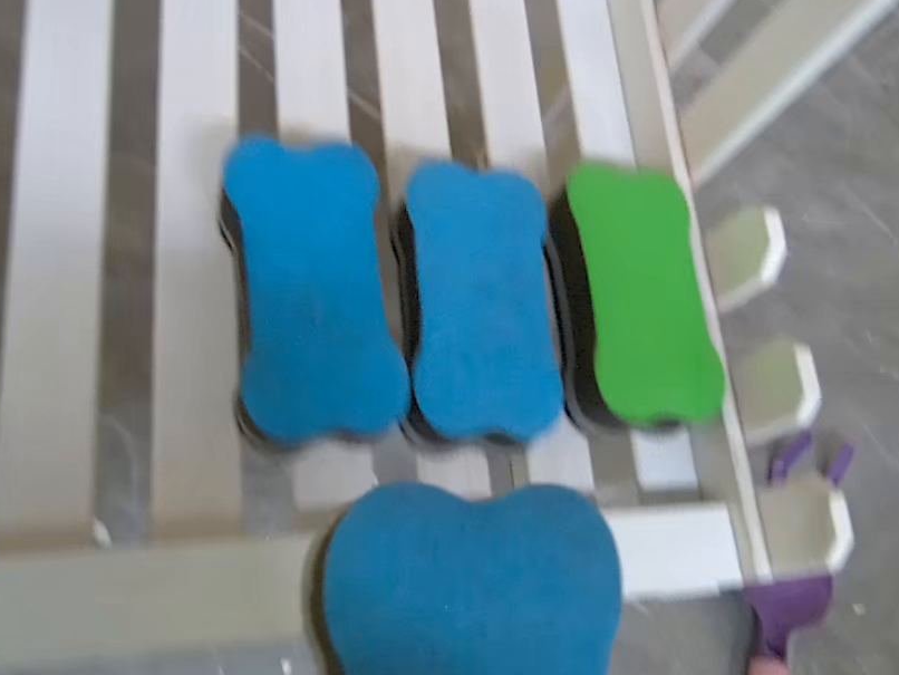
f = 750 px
The estimated length of the green eraser at (x=648, y=376) is 0.07 m.
Width-wise, the blue eraser at (x=321, y=367) comes in at 0.03 m.
The object referred to as the blue eraser at (x=321, y=367) is roughly 0.07 m long.
Comparing how far the blue eraser at (x=321, y=367) and the green eraser at (x=648, y=376) are from the camera, the farther is the green eraser.
